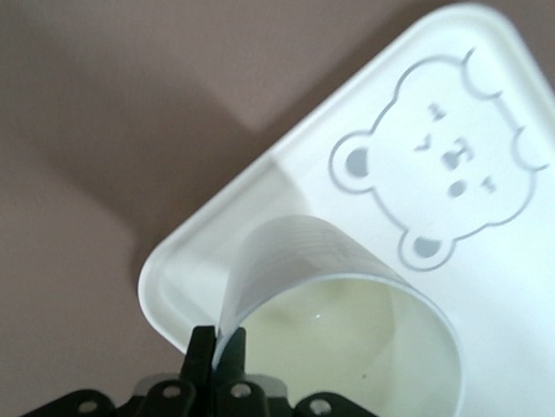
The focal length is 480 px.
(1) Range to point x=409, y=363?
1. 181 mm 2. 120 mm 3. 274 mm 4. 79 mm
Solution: 1
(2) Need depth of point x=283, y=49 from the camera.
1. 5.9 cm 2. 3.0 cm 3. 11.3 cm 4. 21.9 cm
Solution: 4
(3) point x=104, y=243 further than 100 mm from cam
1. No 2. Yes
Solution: 2
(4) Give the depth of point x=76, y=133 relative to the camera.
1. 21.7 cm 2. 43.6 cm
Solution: 1
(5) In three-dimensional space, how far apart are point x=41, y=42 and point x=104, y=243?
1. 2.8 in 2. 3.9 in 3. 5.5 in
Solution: 2
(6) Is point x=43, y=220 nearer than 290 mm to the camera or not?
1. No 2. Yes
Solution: 2
